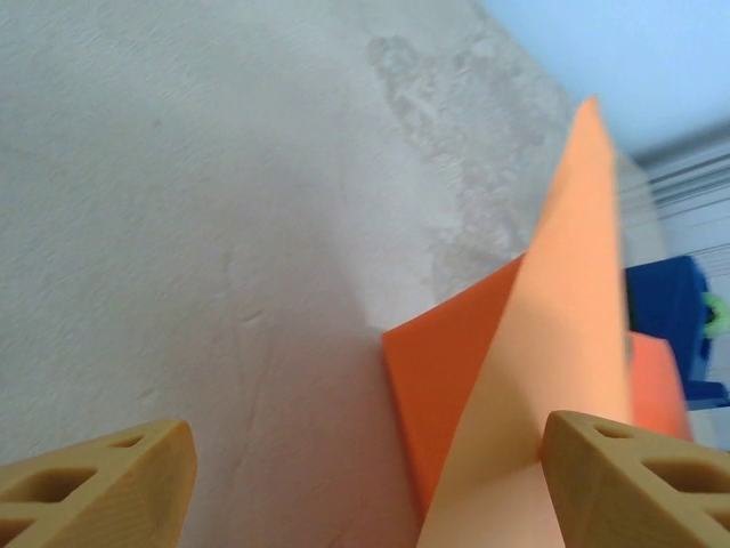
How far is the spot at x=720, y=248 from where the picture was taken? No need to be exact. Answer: 71 cm
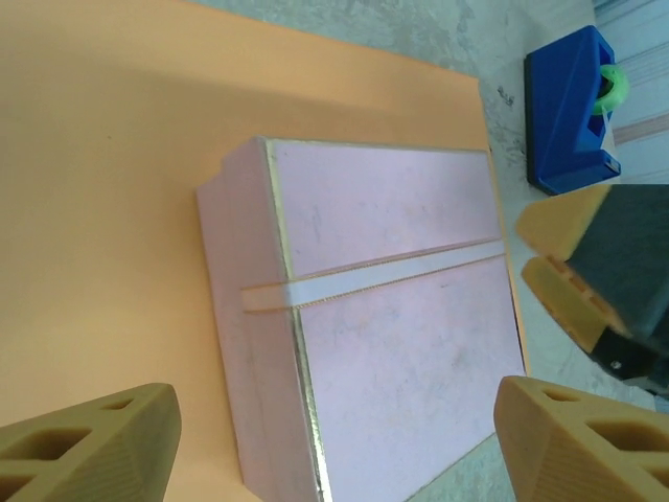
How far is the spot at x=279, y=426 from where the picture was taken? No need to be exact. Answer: 15 cm
